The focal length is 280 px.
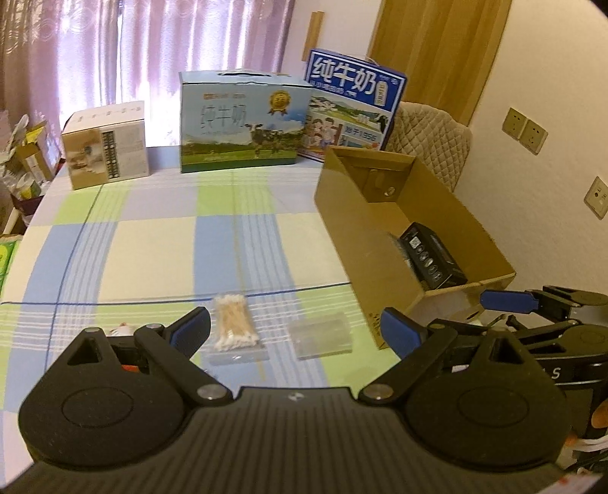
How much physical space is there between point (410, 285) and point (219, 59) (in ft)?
4.602

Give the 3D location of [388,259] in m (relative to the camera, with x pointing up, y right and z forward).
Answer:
(-0.020, 0.111, 0.334)

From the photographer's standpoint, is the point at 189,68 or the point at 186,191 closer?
the point at 186,191

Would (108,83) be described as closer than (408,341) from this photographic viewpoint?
No

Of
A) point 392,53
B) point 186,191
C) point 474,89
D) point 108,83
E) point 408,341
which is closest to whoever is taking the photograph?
point 408,341

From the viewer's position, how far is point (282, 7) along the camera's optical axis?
3.322 feet

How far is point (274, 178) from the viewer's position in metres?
0.613

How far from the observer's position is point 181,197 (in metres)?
0.507

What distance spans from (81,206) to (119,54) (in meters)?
1.070

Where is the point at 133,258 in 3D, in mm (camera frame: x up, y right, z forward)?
(-25, -251, 387)

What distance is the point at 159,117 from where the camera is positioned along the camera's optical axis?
1.281 m

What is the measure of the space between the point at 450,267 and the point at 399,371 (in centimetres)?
41.9

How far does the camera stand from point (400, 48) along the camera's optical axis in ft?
1.974

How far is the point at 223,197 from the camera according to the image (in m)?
0.532

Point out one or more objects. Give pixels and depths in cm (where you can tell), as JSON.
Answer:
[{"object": "open cardboard box", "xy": [364, 236], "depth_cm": 39.0}, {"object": "checked tablecloth", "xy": [151, 243], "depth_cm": 41.6}, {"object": "clear plastic container", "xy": [321, 334]}, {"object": "pale box", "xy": [106, 146], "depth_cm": 43.6}]

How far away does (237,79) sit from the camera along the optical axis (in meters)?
0.486

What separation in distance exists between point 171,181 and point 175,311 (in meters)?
0.307

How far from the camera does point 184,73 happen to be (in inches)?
18.73
